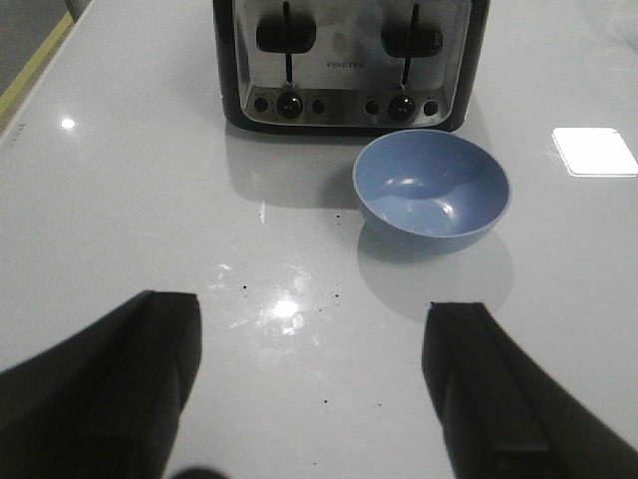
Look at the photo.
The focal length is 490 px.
**Would a 55 mm slot accommodate the blue bowl widthwise? Answer yes or no.**
no

**What distance is the blue bowl from the camera at? Answer in a sentence.**
The z-distance from the camera to the blue bowl is 480 mm.

**What's the depth to the black-and-chrome toaster? Answer in a sentence.**
Measured from the camera, the black-and-chrome toaster is 480 mm away.

